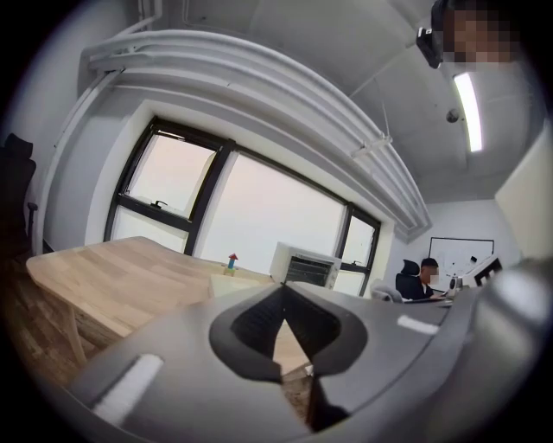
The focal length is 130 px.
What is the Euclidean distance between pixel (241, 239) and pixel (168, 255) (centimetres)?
67.5 centimetres
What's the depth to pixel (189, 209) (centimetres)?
103.8 centimetres
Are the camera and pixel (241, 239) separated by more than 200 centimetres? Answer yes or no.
no
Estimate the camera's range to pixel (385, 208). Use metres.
1.638 metres
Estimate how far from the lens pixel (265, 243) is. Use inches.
50.8 inches
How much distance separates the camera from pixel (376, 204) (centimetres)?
153.8 centimetres
